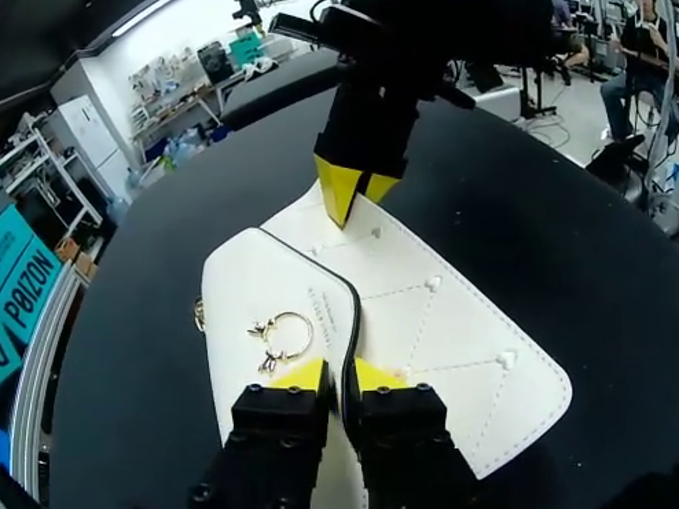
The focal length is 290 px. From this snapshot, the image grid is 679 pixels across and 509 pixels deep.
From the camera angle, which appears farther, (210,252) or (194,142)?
(194,142)

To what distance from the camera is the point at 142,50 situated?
2.823m

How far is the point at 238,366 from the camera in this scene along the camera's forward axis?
13.7 centimetres

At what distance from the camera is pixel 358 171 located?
16.2 centimetres

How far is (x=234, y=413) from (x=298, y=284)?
0.089 m

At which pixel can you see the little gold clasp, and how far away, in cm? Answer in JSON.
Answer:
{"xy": [282, 336], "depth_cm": 14.0}

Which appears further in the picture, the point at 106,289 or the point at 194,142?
the point at 194,142

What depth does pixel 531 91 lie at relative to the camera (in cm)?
182.9

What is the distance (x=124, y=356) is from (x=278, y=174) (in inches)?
11.92

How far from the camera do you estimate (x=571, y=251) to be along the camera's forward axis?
0.526 feet

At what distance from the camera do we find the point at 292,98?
3.100ft

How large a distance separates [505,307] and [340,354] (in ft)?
0.353

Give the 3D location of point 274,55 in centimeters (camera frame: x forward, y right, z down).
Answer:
(353.1, -96.8, -296.7)

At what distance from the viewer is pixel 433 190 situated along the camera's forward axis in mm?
252

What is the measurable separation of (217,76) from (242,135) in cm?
392.7

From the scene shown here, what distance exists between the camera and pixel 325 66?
95.4 cm

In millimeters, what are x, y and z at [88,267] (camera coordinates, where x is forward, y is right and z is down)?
(788, -939, 44)

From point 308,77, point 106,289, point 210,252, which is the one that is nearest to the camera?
point 210,252
